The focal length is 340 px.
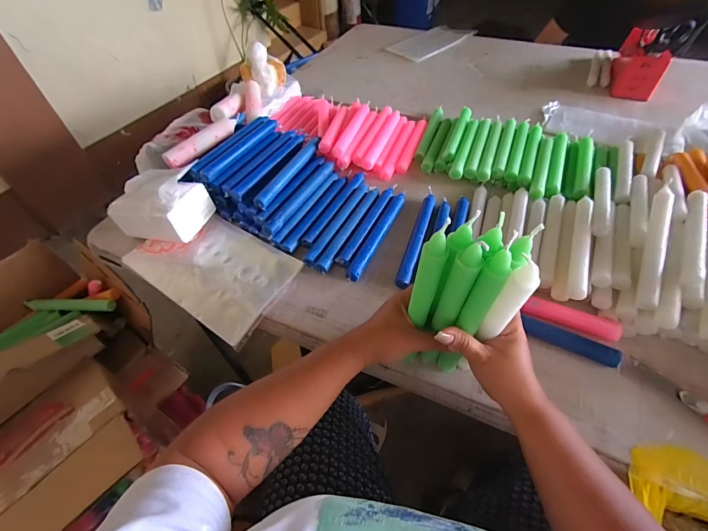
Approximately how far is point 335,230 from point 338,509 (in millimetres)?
383

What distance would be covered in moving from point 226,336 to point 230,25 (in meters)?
2.329

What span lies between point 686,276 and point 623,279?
0.204 feet

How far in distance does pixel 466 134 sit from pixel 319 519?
2.248 feet

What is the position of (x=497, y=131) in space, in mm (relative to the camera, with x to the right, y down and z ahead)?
(296, -278, 708)

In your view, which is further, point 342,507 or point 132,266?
point 132,266

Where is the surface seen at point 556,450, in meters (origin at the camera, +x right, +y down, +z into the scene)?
(0.182, 0.166, 0.307)

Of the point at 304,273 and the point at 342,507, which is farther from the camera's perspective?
the point at 304,273

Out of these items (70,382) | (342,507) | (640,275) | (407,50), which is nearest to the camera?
(342,507)

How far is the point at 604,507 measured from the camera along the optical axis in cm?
28.0

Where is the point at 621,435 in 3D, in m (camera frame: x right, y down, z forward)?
(0.288, 0.183, 0.369)

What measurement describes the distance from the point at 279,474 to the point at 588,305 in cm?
49.8

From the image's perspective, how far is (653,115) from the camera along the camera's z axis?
80.0 cm

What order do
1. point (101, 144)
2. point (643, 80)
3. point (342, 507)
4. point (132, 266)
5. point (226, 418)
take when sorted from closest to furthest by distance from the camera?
point (342, 507)
point (226, 418)
point (132, 266)
point (643, 80)
point (101, 144)

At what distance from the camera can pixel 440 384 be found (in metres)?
0.427

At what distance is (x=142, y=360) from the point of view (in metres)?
0.733

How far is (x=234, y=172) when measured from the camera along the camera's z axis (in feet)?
1.965

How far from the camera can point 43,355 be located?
23.26 inches

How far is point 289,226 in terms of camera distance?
1.828ft

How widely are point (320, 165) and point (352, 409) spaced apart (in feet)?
1.479

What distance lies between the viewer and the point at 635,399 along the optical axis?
39.2cm

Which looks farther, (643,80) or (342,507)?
(643,80)

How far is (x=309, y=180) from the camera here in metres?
0.613
